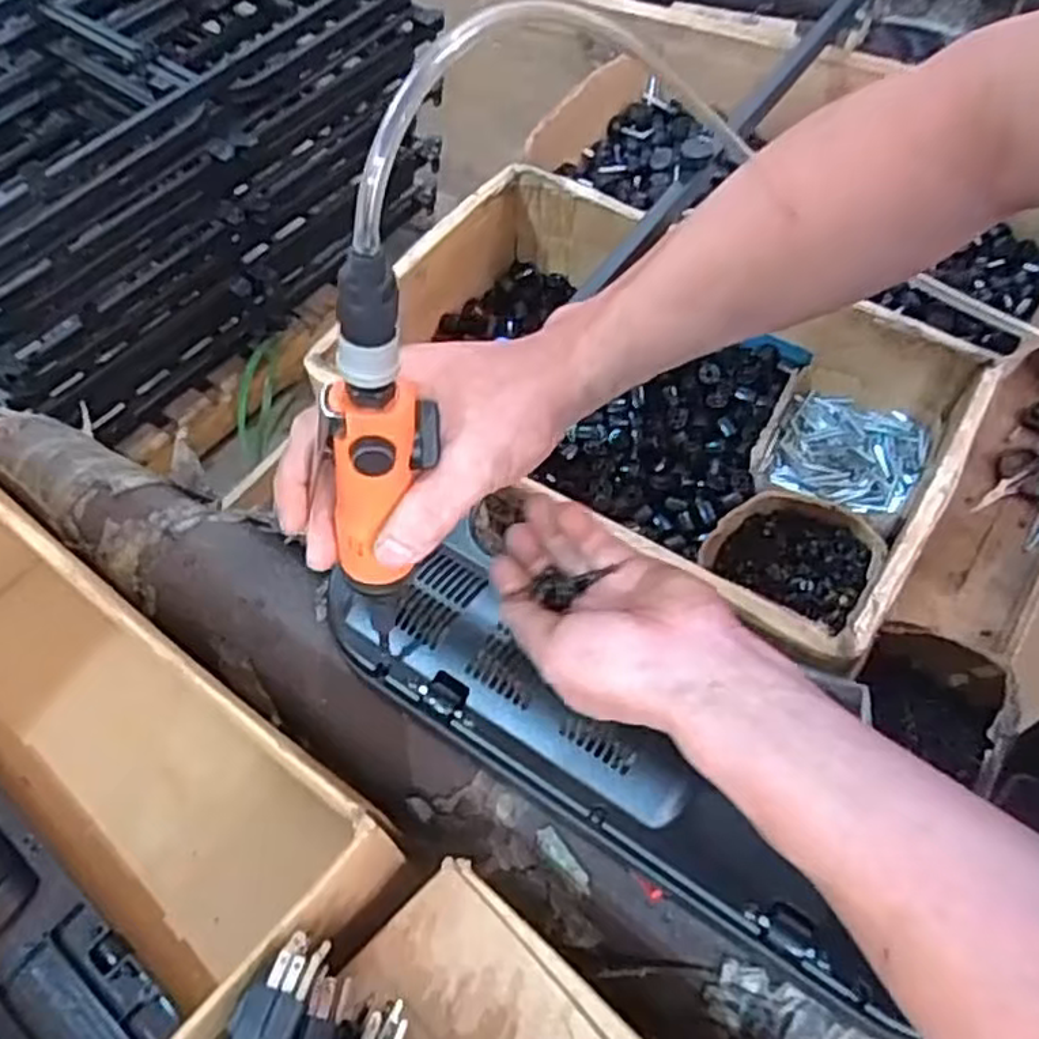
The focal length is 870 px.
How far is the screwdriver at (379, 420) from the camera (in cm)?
39.2
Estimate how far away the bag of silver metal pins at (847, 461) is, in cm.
85.1
